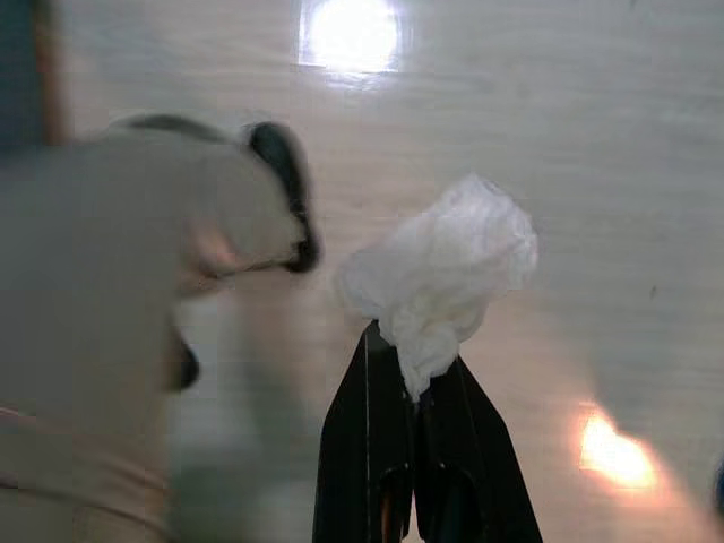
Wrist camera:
How far is it from the crumpled white tissue @ (441, 273) over to the point at (338, 125) in cm? No need to be exact. Answer: 50 cm
How far is it from the point at (516, 250) over to the point at (470, 470) in cm? No need to be exact. Answer: 4 cm
How far is it from the point at (460, 94) over to the point at (385, 474) in cm? No need to be exact. Answer: 56 cm
How far is it from the point at (319, 105) over to the point at (463, 230) in cm? No need to be exact. Answer: 50 cm
